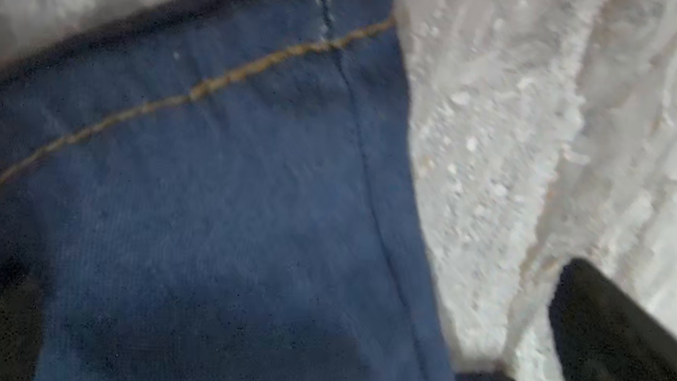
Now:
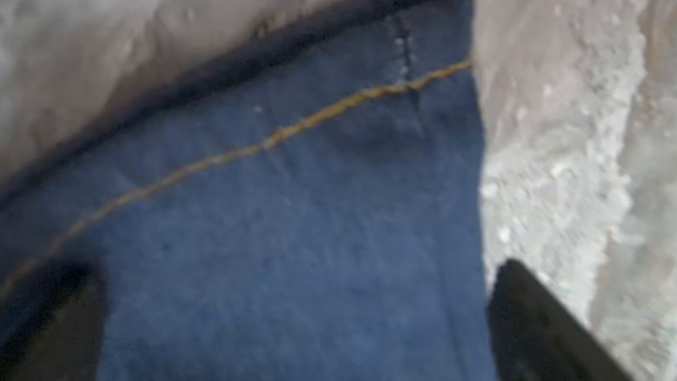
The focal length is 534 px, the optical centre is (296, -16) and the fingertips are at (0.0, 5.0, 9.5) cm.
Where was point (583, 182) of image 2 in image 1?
[544, 99]
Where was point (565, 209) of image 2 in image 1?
[526, 124]
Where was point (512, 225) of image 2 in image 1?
[478, 134]
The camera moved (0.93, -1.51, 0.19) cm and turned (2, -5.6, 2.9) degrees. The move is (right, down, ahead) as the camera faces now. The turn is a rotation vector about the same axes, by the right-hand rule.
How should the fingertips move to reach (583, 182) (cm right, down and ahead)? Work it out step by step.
Same point in image 1: (544, 99)
Lens distortion: small
With the camera's turn undone = (544, 99) rotated by (-2, 5.6, -2.9) degrees = (620, 110)
Shift in y = 110 − 182 = -72 px
Pixels from centre = 110 − (-16) = 126 px
Depth = (focal length × move down − pixels from centre × move ahead) / shift = (534 × (-1.51) − 126 × 0.19) / (-72) = (-806.34 − 23.94) / (-72) = -830.28 / (-72) = 11.5 cm
Right of the camera ≈ 6.2 cm
Down from the camera ≈ 4.0 cm
Offset = (right, down, depth) − fingertips = (6.2, 4.0, 11.5) − (0.0, 5.0, 9.5) = (6.2, -1.0, 2.0) cm
Would closing now pinch that exact spot? no
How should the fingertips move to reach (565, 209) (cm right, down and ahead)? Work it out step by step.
Same point in image 1: (526, 124)
Lens distortion: small
With the camera's turn undone = (526, 124) rotated by (-2, 5.6, -2.9) degrees = (601, 138)
Shift in y = 138 − 209 = -71 px
Pixels from centre = 138 − (-16) = 154 px
Depth = (focal length × move down − pixels from centre × move ahead) / shift = (534 × (-1.51) − 154 × 0.19) / (-71) = (-806.34 − 29.26) / (-71) = -835.6 / (-71) = 11.8 cm
Right of the camera ≈ 6.0 cm
Down from the camera ≈ 4.7 cm
Offset = (right, down, depth) − fingertips = (6.0, 4.7, 11.8) − (0.0, 5.0, 9.5) = (6.0, -0.3, 2.3) cm
Would closing now pinch that exact spot? no
